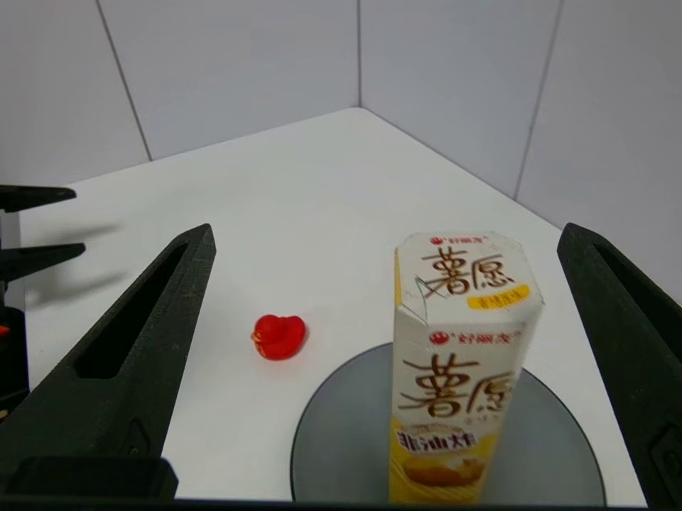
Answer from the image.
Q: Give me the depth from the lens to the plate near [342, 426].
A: about 37.0 cm
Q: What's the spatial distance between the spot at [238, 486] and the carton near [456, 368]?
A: about 21.3 cm
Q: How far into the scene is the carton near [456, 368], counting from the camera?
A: about 20.1 cm
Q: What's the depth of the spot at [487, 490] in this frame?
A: about 33.4 cm
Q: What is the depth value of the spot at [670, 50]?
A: about 38.7 cm
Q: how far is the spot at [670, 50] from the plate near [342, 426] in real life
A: about 41.7 cm
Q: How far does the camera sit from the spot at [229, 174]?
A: about 70.3 cm
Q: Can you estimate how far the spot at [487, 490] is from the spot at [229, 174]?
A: about 54.8 cm
